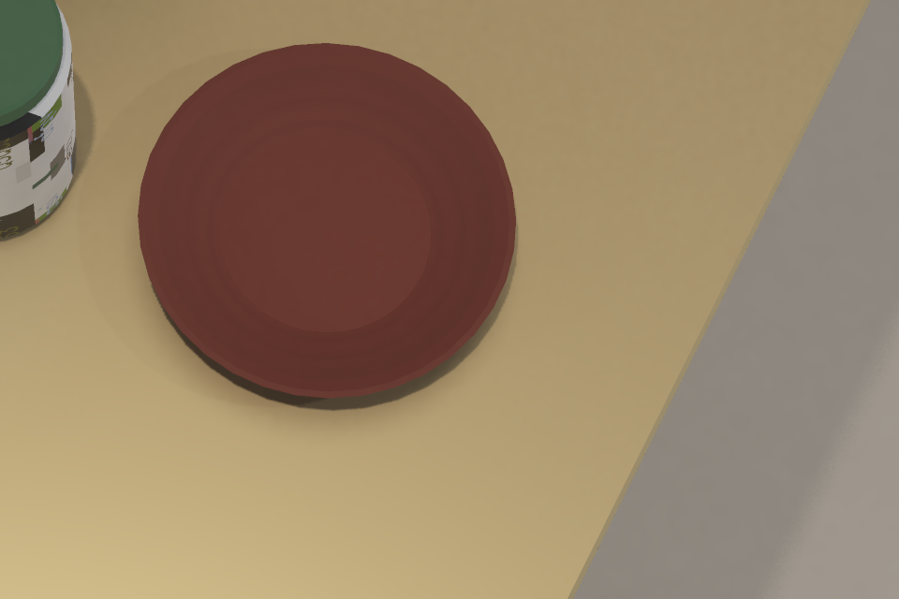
estimated depth of the surface at 107,504: 1.51 meters
sensor-to-plate at 327,220 distance: 1.56 meters
Distance (the surface at 107,504, the plate at 327,220): 0.16 meters
d(the surface at 518,62, the surface at 214,322): 0.19 meters
the surface at 573,152 depth estimate: 1.58 meters
depth at the surface at 214,322: 1.53 meters
foreground pick, the surface at 33,280 vs the surface at 721,448: The surface at 33,280
